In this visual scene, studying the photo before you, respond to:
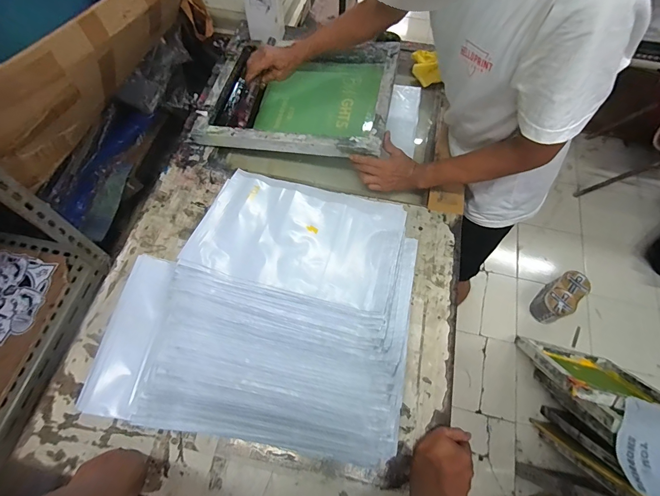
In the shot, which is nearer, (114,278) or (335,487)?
(335,487)

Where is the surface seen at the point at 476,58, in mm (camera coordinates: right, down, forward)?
(230, -296, 547)

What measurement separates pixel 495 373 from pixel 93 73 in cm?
152.9

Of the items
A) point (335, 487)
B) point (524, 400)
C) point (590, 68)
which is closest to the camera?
point (590, 68)

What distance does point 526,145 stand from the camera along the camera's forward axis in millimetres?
593

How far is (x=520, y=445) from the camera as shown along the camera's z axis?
1.248 meters

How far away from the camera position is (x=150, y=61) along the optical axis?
1017 millimetres

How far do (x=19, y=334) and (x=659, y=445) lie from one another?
1.435 m

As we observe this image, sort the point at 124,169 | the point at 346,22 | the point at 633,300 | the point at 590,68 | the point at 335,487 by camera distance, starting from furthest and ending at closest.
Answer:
the point at 633,300 > the point at 124,169 > the point at 346,22 > the point at 335,487 > the point at 590,68

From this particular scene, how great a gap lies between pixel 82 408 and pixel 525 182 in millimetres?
954

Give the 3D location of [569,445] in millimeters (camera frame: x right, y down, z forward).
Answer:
(764, 629, 1110)

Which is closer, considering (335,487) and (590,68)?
(590,68)

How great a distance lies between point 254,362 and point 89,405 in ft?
0.901

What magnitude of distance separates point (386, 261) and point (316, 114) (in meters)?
0.422

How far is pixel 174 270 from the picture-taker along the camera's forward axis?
656 mm

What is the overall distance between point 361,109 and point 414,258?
1.309ft

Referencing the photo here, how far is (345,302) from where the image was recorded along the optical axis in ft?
2.106

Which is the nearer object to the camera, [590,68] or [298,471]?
[590,68]

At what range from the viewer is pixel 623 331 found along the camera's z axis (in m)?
1.496

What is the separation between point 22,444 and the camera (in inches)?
22.62

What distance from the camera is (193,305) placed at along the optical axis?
0.627m

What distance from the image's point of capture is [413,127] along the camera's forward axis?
0.890 metres

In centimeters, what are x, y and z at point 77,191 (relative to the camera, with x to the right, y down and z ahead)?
(-66.6, -15.0, 91.9)
